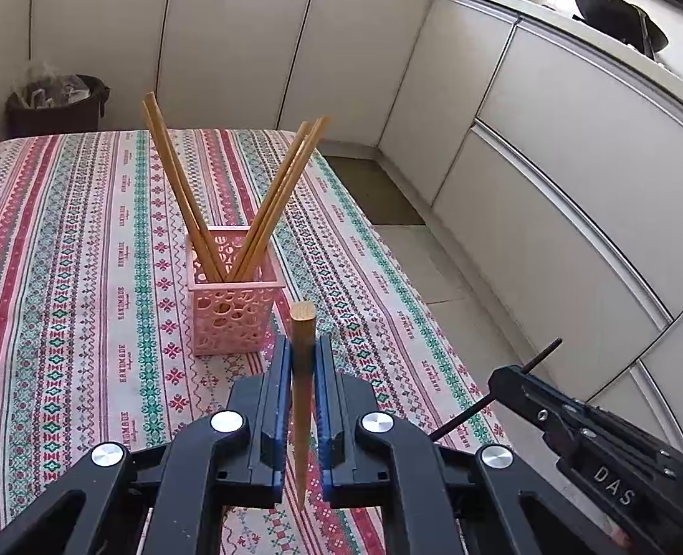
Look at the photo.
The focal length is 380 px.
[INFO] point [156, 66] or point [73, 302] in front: Point [73, 302].
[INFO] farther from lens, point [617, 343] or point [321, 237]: Point [617, 343].
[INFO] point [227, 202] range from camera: 20.2 inches.
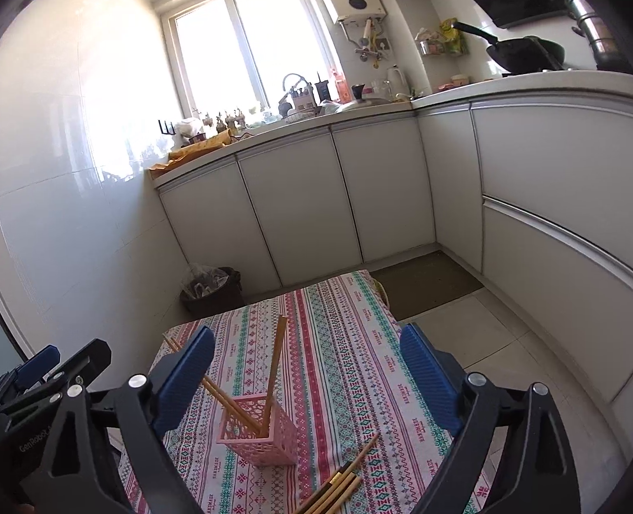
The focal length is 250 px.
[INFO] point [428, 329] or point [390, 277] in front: Point [428, 329].
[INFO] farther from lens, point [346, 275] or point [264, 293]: Point [264, 293].
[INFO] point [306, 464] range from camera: 10.5 inches.
